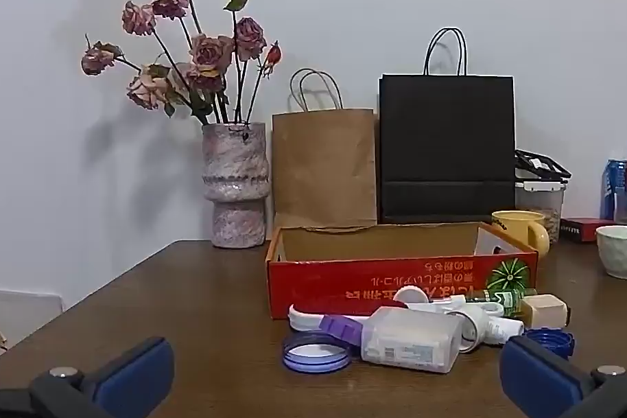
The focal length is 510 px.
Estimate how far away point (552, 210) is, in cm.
95.6
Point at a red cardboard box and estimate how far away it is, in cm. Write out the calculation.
Location: (320, 269)
Opposite edges: (268, 274), (537, 259)
Size in the image = sqrt((537 - 268)^2 + (274 - 259)^2) = 269 px
Real size ≈ 33.0 cm
Depth = focal length * real size / size in the image = 510 * 33.0 / 269 = 62.6 cm
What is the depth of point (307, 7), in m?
1.016
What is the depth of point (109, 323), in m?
0.571
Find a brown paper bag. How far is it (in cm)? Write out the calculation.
Location: (324, 151)
Opposite edges: (272, 149), (374, 147)
Size in the image = sqrt((374 - 272)^2 + (149 - 147)^2) = 102 px
Real size ≈ 20.8 cm
Depth = focal length * real size / size in the image = 510 * 20.8 / 102 = 104.0 cm
